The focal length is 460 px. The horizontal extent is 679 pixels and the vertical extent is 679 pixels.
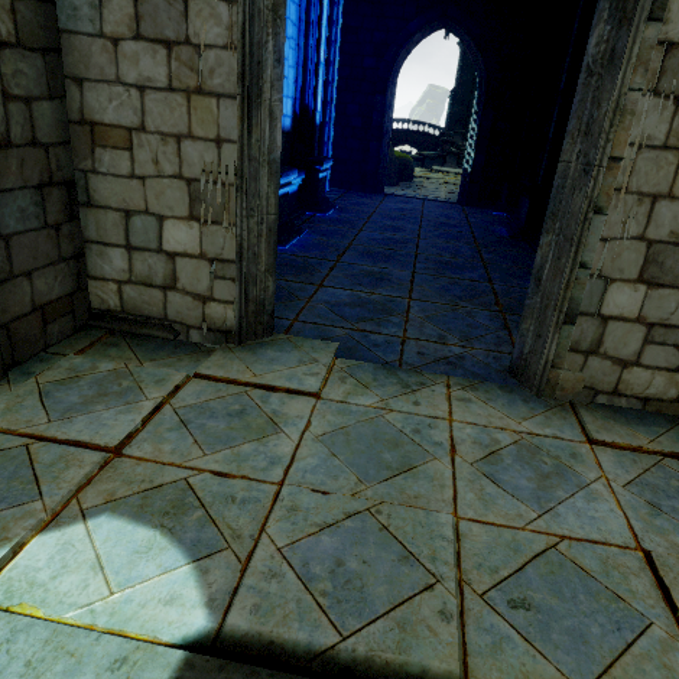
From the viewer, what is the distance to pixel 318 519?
270 centimetres

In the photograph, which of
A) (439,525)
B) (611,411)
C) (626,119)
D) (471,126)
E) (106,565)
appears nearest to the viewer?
(106,565)

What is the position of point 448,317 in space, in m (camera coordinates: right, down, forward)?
(1.34, -0.29, 5.55)

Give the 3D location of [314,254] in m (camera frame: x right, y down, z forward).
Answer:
(-0.39, -1.40, 7.44)

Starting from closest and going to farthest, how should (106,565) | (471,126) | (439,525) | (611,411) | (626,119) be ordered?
(106,565), (439,525), (626,119), (611,411), (471,126)

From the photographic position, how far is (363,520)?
2.71m

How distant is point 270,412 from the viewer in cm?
363

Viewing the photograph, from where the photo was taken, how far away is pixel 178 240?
4.13 m

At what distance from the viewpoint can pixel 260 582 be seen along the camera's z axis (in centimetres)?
235

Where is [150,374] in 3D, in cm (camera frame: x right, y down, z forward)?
(-150, 26, 390)

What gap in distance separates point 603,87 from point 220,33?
287 centimetres

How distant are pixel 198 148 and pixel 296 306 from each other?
2175mm

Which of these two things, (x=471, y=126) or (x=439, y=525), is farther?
(x=471, y=126)

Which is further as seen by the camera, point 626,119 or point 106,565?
point 626,119

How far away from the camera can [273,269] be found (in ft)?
14.3

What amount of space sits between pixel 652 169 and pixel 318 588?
138 inches

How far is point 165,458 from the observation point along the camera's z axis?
312cm

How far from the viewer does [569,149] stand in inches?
134

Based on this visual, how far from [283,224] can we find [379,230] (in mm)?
2375

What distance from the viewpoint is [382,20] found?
12.2 meters

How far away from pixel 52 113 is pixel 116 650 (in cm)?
370

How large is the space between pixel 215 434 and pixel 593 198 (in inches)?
128
